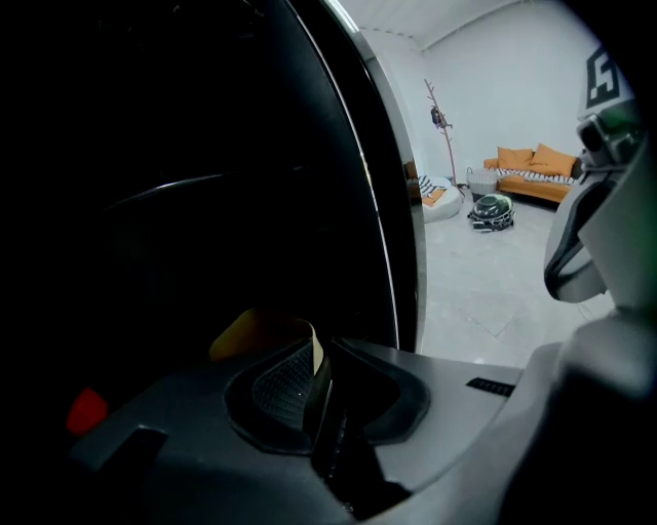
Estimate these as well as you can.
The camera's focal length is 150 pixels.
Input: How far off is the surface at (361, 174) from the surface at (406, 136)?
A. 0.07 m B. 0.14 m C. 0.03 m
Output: A
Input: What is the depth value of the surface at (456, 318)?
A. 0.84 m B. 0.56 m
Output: B
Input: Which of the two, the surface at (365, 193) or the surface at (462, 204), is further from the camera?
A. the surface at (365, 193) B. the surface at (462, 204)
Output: B
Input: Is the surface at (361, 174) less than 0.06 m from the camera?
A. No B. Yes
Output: A
